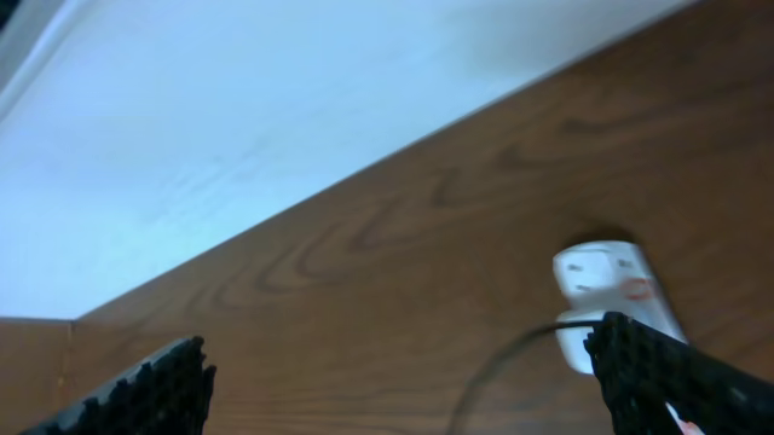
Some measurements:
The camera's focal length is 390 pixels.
What is the depth value of the white adapter? Answer in a sentence. The camera depth at the white adapter is 34.1cm.
Work out how far left or right the white adapter is from the claw. Answer in a sentence. The off-center distance of the white adapter from the gripper centerline is 19.4cm right.
